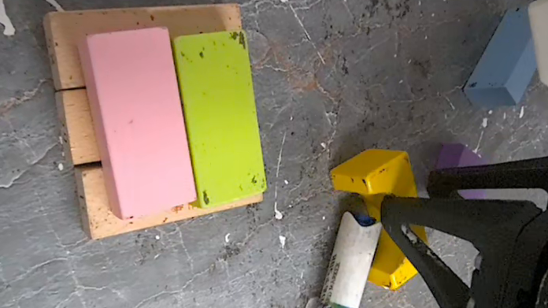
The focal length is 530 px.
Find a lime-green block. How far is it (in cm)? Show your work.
Location: (215, 78)
Endpoints: (185, 122), (256, 111)
Apparent size = sqrt((256 - 185)^2 + (122 - 111)^2) = 72 px
True size: about 2.9 cm
Depth = focal length * true size / apparent size = 530 * 2.9 / 72 = 21.3 cm
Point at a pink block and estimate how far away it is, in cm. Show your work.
Location: (126, 58)
Endpoints: (95, 129), (182, 114)
Apparent size = sqrt((182 - 95)^2 + (129 - 114)^2) = 88 px
True size: about 3.1 cm
Depth = focal length * true size / apparent size = 530 * 3.1 / 88 = 18.7 cm
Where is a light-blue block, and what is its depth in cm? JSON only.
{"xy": [509, 61], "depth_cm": 29.4}
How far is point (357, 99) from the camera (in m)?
0.272
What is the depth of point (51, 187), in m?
0.202
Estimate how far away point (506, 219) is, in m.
0.198
